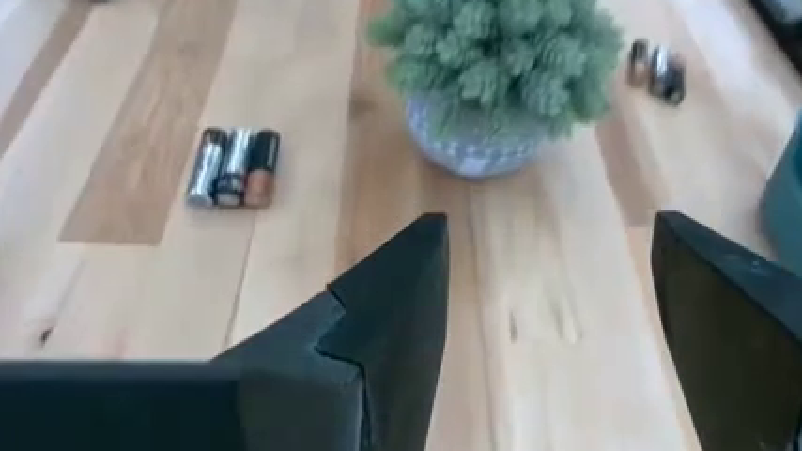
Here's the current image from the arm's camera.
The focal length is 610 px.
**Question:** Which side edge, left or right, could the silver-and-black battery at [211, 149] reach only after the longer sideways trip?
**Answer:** Right.

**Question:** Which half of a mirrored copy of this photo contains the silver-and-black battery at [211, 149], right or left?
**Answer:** Right.

